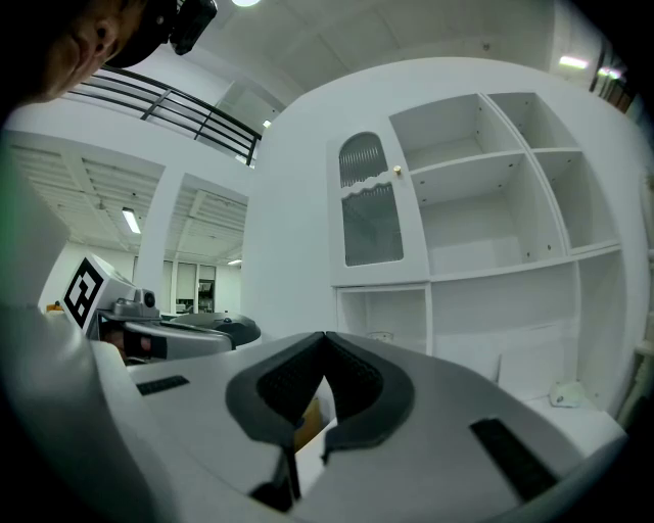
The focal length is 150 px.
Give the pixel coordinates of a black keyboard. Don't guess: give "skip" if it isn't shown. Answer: skip
